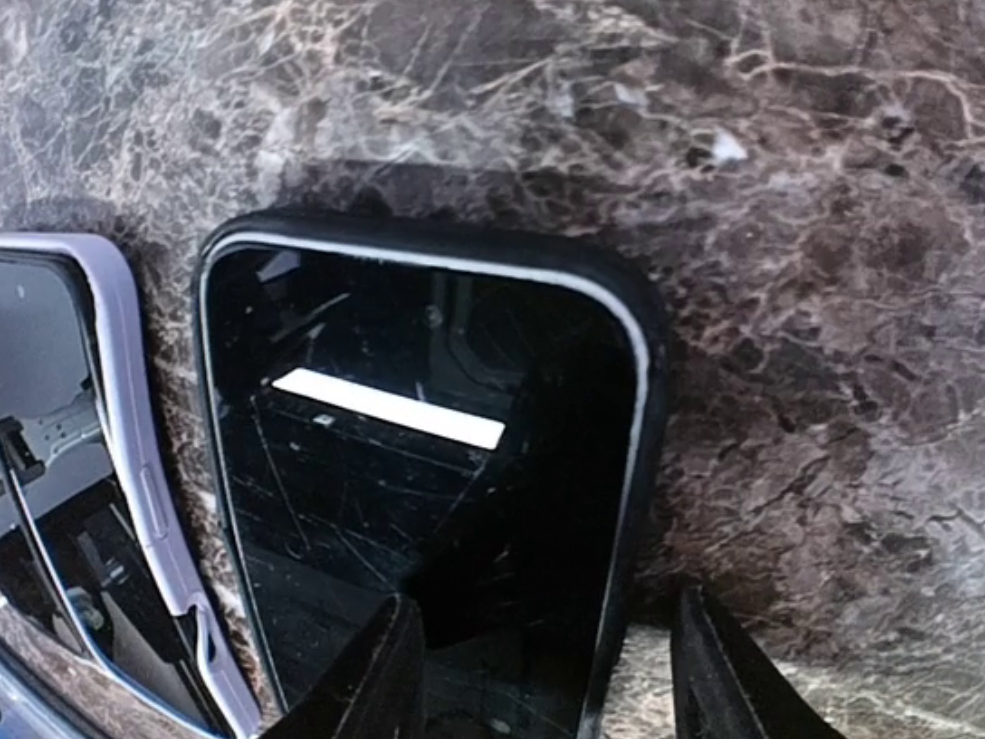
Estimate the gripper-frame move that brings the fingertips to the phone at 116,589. left 11.6cm / down 3.5cm / forward 1.9cm
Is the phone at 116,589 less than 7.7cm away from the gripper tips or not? no
